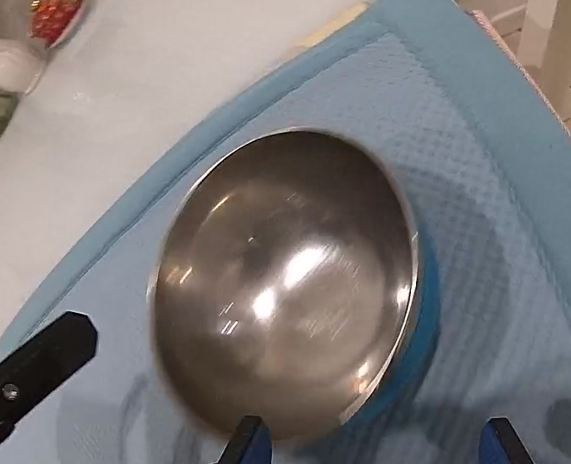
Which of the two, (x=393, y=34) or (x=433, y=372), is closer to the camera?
(x=433, y=372)

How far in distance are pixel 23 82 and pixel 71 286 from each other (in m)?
0.561

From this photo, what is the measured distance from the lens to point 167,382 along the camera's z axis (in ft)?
0.574

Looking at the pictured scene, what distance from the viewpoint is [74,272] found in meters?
0.367

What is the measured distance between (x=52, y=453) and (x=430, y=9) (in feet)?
1.467

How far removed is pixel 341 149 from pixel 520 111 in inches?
3.61

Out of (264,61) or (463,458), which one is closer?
(463,458)

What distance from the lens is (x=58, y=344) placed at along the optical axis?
14.6 centimetres

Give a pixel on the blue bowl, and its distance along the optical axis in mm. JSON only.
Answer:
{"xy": [292, 284], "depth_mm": 192}

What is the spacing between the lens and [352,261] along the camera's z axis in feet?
0.583

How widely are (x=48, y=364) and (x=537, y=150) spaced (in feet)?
0.706

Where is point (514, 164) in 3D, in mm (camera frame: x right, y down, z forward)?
(99, -33, 181)

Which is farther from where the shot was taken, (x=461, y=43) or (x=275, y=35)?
(x=275, y=35)

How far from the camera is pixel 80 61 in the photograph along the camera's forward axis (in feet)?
1.931

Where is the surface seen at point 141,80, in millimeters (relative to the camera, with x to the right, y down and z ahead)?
(-152, -160, 435)

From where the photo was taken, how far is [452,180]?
0.197 m

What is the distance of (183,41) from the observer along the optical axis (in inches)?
16.39

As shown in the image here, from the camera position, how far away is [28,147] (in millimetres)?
605
